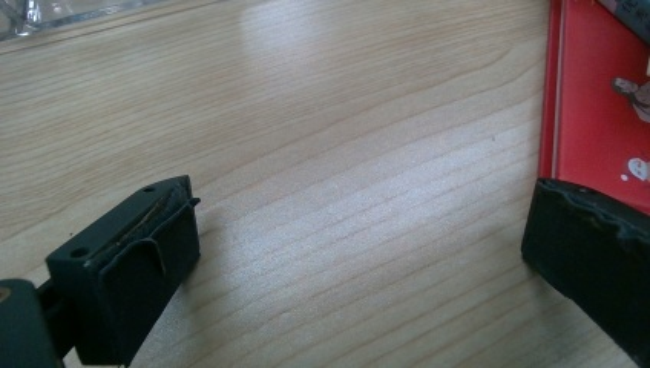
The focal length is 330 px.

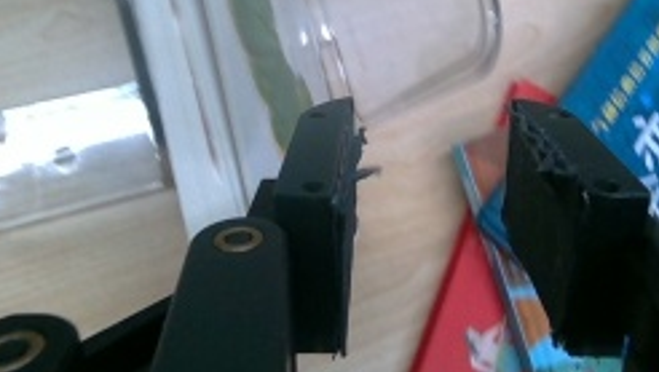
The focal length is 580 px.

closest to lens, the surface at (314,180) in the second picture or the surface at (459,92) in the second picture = surface at (314,180) in the second picture
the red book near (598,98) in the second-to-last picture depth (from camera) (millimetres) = 104
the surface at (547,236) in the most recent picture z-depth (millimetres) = 88
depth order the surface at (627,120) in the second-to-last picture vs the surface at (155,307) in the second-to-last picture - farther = surface at (627,120) in the second-to-last picture
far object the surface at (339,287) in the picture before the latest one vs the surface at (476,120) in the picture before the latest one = surface at (476,120) in the picture before the latest one
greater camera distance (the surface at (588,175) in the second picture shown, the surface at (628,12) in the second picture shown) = surface at (628,12) in the second picture shown
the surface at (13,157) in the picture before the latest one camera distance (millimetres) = 109
